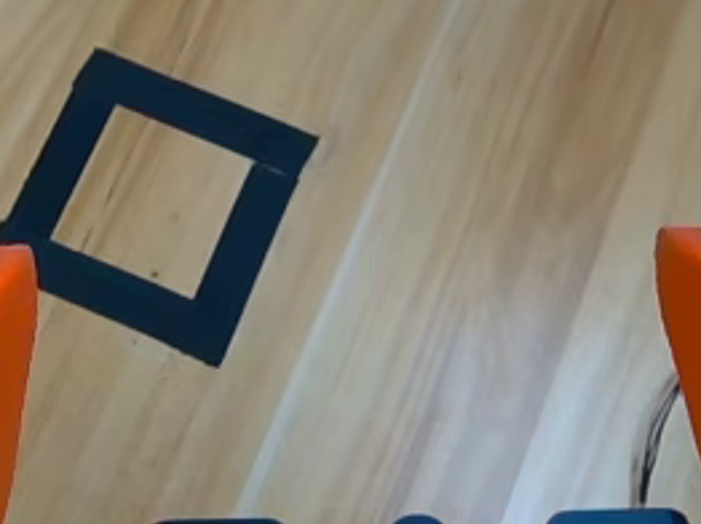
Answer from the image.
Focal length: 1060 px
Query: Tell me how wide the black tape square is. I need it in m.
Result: 0.100 m.
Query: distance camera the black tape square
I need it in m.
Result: 0.408 m.
